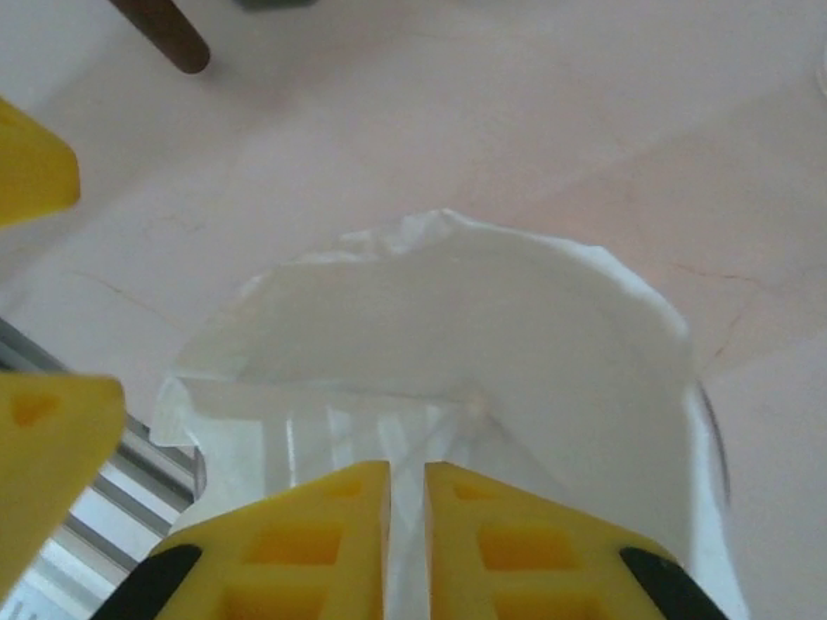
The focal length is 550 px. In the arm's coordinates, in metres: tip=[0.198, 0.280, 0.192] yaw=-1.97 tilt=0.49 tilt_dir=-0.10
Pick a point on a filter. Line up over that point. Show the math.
Filter: at (515, 332)
Where the gripper would land: (461, 360)
Offset right in the image: about 0.026 m
Offset up in the image: about 0.014 m
Image right, in the arm's axes = (cos(yaw), sin(yaw)) = (cos(-1.97), sin(-1.97)) = (-0.389, -0.921)
Image up, in the arm's axes = (-sin(yaw), cos(yaw)) = (0.921, -0.389)
Move = offset right * image right + offset up * image up = 0.026 * (-0.389, -0.921) + 0.014 * (0.921, -0.389) = (0.003, -0.029) m
Target = tip + move = (0.198, 0.280) + (0.003, -0.029) = (0.201, 0.251) m
Length of the move = sqrt(0.003^2 + (-0.029)^2) = 0.029 m
Lined up before the move (within 0.02 m)? 0.029 >= 0.02, so no
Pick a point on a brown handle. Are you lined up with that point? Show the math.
Brown handle: at (149, 10)
Where the gripper would land: (461, 360)
Offset right in the image: about -0.123 m
Offset up in the image: about 0.147 m
Image right, in the arm's axes = (cos(yaw), sin(yaw)) = (cos(-1.97), sin(-1.97)) = (-0.389, -0.921)
Image up, in the arm's axes = (-sin(yaw), cos(yaw)) = (0.921, -0.389)
Move = offset right * image right + offset up * image up = -0.123 * (-0.389, -0.921) + 0.147 * (0.921, -0.389) = (0.183, 0.056) m
Target = tip + move = (0.198, 0.280) + (0.183, 0.056) = (0.381, 0.336) m
Length of the move = sqrt(0.183^2 + 0.056^2) = 0.191 m
Lined up (within 0.02 m)? 0.191 >= 0.02, so no
